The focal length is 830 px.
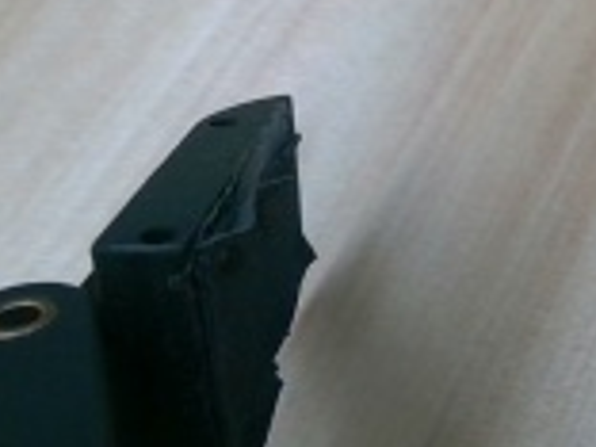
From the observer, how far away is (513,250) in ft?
0.357

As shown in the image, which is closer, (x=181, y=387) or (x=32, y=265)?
(x=181, y=387)

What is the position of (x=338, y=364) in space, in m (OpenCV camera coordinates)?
(0.005, 0.018, 0.109)

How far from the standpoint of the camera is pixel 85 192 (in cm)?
12.7

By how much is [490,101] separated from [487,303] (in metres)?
0.030

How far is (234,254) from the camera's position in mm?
77

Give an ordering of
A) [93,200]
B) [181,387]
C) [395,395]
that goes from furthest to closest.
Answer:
[93,200] → [395,395] → [181,387]

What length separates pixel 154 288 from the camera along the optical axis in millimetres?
69

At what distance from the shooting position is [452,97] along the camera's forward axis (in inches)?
4.68

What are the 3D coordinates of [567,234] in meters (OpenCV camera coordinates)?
(0.036, 0.002, 0.108)

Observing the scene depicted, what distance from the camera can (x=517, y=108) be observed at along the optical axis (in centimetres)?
11.6

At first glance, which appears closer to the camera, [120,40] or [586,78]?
[586,78]

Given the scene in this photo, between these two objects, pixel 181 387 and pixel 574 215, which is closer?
pixel 181 387

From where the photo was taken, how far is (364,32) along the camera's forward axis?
4.96 inches

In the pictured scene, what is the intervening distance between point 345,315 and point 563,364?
0.029m

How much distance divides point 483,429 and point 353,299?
24 millimetres

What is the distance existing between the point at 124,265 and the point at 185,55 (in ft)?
0.227

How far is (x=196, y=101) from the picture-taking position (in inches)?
5.05

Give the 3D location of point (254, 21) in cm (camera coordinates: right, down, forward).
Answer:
(-0.6, -3.1, 13.1)

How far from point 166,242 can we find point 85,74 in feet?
0.232

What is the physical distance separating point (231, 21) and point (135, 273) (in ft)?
0.237

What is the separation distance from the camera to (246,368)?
0.264 ft

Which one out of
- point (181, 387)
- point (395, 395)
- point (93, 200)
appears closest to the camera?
point (181, 387)
